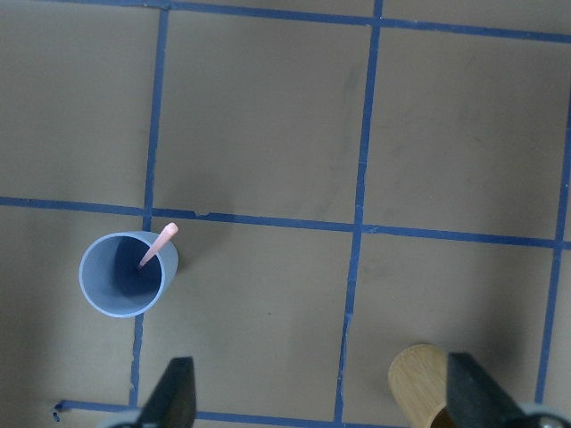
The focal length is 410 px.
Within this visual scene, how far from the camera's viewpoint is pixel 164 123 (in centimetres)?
47.5

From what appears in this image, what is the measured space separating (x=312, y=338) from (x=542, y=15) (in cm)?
45.5

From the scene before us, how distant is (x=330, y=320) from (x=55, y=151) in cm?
37.3

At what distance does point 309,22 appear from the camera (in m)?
0.470

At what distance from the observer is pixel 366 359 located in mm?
488

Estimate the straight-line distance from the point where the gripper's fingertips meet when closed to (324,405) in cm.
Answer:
37.2

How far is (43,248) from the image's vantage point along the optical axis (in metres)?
0.483

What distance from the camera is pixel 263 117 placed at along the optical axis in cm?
47.5

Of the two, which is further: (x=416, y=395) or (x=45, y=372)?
(x=45, y=372)

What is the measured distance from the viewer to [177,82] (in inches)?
18.62

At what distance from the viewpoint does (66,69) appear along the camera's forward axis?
1.549 ft

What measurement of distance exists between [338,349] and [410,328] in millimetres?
88

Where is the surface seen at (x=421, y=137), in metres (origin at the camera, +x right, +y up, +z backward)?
(0.154, 0.088, -0.476)

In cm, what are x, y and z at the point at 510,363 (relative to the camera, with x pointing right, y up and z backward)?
(26.4, -17.6, -48.8)

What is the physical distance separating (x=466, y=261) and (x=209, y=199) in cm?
30.7

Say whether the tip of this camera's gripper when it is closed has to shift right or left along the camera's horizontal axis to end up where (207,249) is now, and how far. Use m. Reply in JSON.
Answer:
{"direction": "left", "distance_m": 0.105}

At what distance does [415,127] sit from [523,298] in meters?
0.237

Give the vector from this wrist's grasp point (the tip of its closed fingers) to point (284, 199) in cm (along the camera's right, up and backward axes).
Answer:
(-1.5, 7.5, -31.9)

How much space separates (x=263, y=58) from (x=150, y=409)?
0.427 m

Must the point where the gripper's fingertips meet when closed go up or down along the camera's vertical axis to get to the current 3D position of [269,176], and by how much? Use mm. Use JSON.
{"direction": "up", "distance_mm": 102}

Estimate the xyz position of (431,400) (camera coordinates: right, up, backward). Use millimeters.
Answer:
(131, -170, -377)

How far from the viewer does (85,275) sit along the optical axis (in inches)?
15.09

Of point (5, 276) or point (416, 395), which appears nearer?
point (416, 395)

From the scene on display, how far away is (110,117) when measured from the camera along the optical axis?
475 millimetres

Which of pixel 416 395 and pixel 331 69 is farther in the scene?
pixel 331 69
